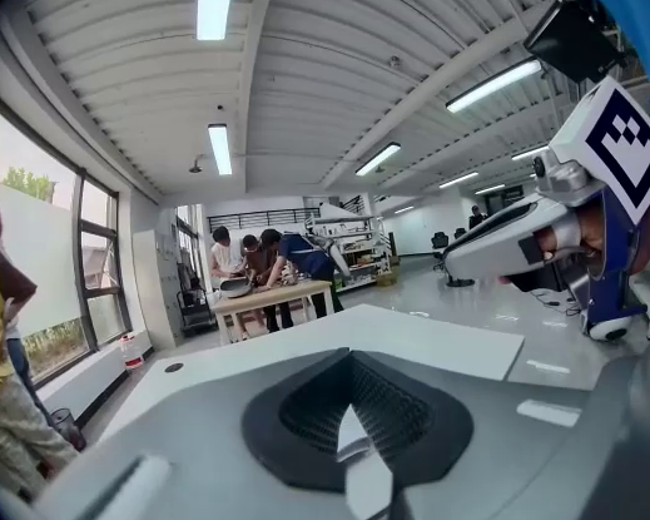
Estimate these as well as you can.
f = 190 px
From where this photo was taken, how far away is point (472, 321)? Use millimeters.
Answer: 1808 mm
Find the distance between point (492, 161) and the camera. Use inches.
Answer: 140.4 in
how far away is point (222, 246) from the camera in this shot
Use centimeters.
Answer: 226.5 cm
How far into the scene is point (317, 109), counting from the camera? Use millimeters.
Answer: 2064 mm
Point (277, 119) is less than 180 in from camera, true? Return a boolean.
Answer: true
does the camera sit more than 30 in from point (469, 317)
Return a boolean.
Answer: true
